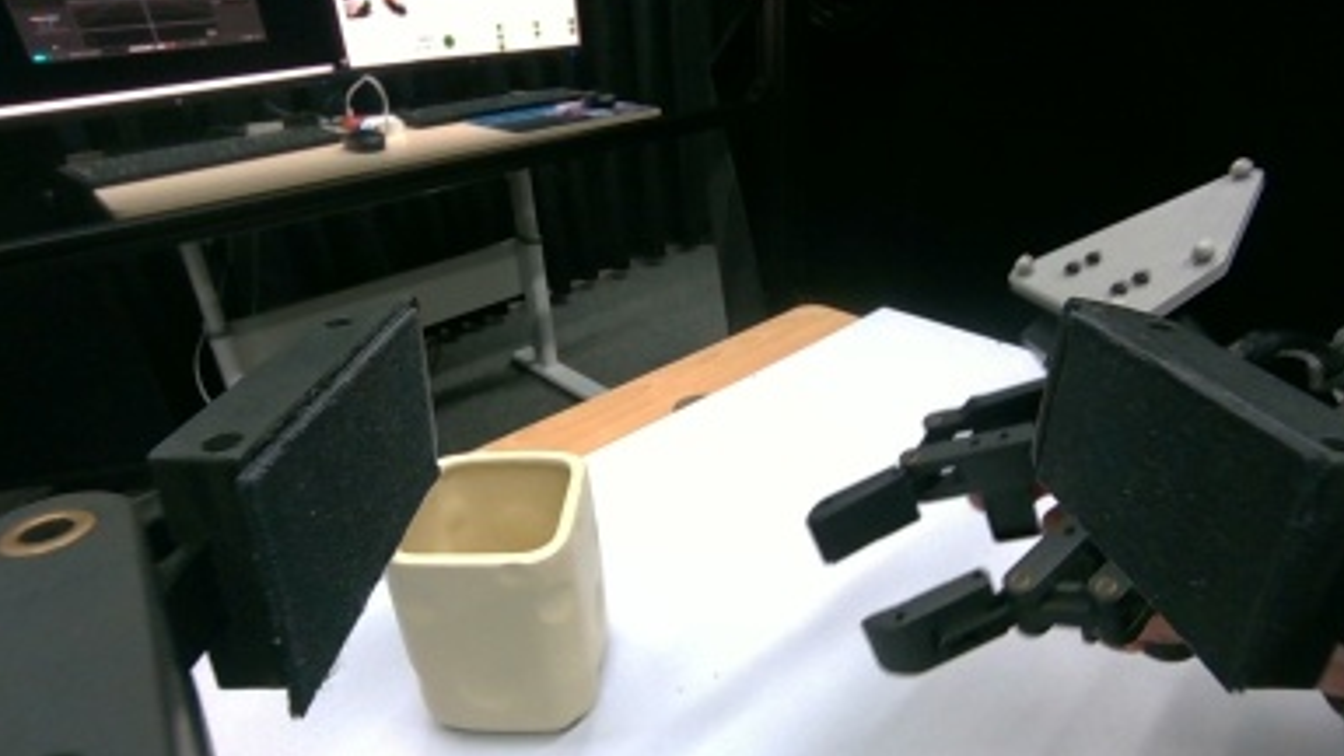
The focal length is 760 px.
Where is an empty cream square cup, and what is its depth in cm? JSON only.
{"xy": [502, 589], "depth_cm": 30.4}
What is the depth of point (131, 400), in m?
1.556
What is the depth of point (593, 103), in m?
1.661
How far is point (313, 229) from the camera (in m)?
1.906
